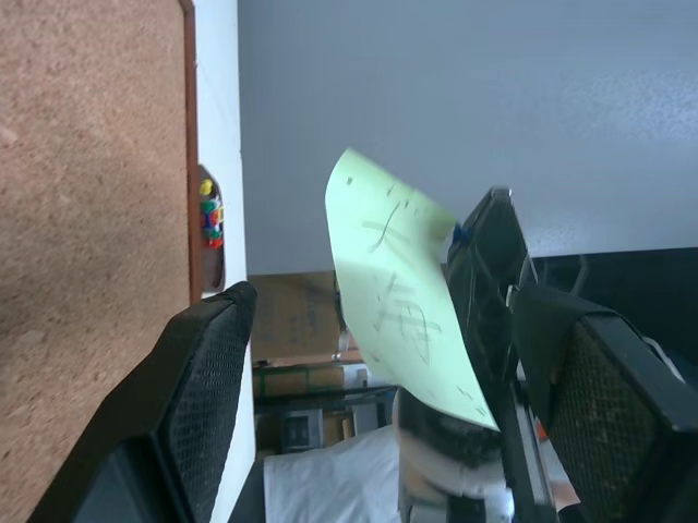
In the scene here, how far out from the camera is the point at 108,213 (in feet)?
0.498

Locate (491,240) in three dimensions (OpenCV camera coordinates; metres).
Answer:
(0.045, -0.009, 0.134)

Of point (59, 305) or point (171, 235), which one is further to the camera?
point (171, 235)

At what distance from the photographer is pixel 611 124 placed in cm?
72.8

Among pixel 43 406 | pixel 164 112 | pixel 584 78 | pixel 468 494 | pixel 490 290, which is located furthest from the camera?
pixel 584 78

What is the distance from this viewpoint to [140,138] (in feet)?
0.604

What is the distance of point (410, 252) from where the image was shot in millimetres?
136

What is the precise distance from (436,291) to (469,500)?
9.4 cm

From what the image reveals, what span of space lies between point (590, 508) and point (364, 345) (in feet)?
0.204

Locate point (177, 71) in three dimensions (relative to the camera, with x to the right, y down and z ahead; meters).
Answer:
(-0.098, -0.114, 0.244)

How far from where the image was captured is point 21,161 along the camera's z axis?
0.355 ft

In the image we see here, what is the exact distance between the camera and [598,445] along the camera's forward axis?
0.068 meters

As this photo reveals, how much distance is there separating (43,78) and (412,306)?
0.403 feet

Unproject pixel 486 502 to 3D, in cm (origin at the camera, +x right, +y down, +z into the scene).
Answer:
(5.3, 9.0, 16.4)

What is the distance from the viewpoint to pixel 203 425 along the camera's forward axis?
0.069 m

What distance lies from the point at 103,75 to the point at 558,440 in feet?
0.587

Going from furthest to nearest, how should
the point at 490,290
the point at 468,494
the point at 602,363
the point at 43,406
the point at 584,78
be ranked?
the point at 584,78 → the point at 468,494 → the point at 490,290 → the point at 43,406 → the point at 602,363

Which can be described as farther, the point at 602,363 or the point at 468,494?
the point at 468,494

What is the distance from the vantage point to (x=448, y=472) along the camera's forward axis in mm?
163

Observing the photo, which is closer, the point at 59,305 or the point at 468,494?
the point at 59,305

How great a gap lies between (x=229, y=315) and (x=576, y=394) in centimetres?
6.5

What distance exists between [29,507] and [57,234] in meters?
0.071

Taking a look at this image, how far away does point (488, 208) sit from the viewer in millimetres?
132
